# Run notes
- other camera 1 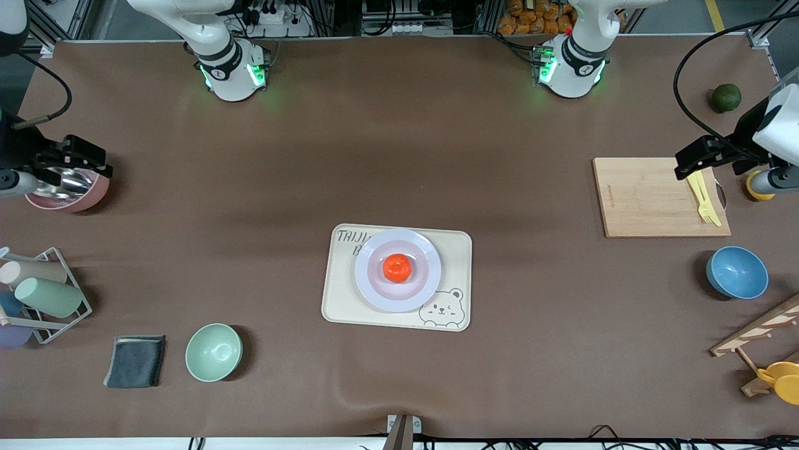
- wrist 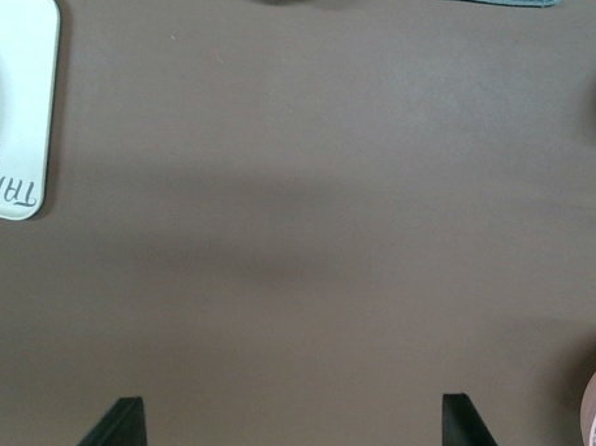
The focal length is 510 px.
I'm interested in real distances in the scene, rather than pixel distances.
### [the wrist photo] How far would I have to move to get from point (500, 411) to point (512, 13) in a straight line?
approx. 45.0cm

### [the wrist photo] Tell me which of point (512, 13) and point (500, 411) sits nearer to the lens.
point (512, 13)

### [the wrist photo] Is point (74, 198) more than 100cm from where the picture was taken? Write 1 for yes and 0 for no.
0

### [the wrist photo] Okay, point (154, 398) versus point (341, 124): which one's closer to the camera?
point (341, 124)

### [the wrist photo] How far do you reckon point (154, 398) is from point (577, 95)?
approx. 60.4cm

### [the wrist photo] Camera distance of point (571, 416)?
approx. 57.4cm

